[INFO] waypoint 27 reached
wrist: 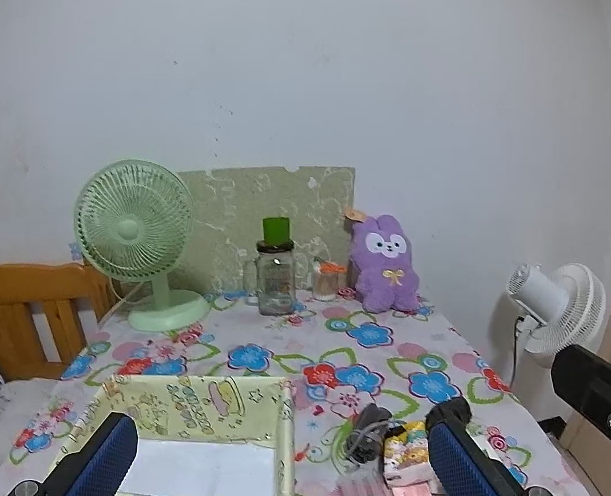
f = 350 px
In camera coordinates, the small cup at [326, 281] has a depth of seven hundred forty-four millimetres.
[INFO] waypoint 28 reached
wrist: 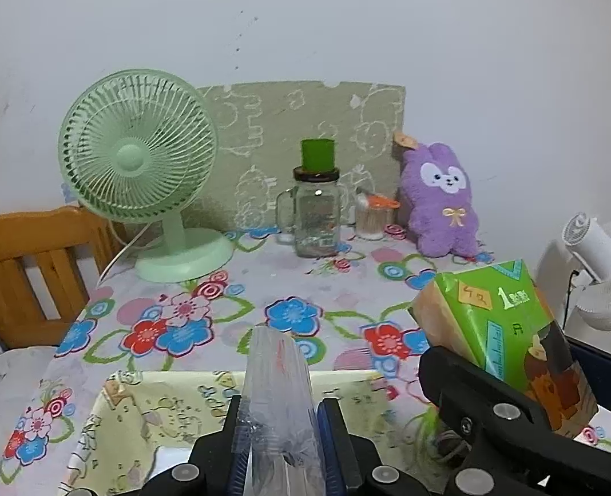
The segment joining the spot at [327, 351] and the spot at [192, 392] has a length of one hundred eighty-eight millimetres.
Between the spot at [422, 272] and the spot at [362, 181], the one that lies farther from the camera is the spot at [362, 181].
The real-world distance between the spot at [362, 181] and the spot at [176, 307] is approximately four hundred twenty millimetres.
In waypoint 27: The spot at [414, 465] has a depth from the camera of two hundred seventy-six millimetres.
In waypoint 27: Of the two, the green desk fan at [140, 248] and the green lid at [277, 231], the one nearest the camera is the green desk fan.
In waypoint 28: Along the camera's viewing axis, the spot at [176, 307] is four hundred fifty-six millimetres out.
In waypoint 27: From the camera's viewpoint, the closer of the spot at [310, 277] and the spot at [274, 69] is the spot at [274, 69].
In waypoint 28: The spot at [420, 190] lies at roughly five hundred eighty-nine millimetres from the camera.
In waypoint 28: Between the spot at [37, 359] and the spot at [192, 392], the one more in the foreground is the spot at [192, 392].
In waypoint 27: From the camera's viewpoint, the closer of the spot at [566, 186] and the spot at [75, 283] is the spot at [75, 283].
